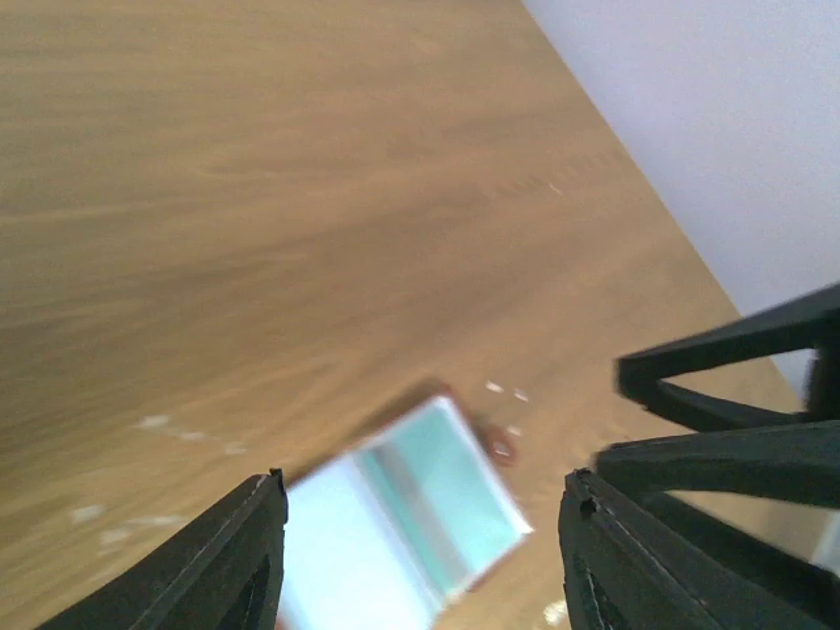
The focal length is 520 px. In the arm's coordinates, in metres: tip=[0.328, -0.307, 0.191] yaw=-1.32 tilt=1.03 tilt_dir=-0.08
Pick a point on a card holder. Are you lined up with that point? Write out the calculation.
Card holder: pixel (453, 408)
Going straight down, the gripper lands at: (238, 563)
Offset right in the image: about 0.111 m
Offset up in the image: about 0.086 m
Image right, in the arm's axes = (cos(yaw), sin(yaw)) = (cos(-1.32), sin(-1.32)) = (0.248, -0.969)
Image up, in the arm's axes = (-sin(yaw), cos(yaw)) = (0.969, 0.248)
Move = offset right * image right + offset up * image up = 0.111 * (0.248, -0.969) + 0.086 * (0.969, 0.248) = (0.111, -0.086) m
Goal = tip + move = (0.328, -0.307) + (0.111, -0.086) = (0.439, -0.393) m
Length of the move = sqrt(0.111^2 + (-0.086)^2) = 0.140 m
Lined up (within 0.02 m)? 0.140 >= 0.02, so no
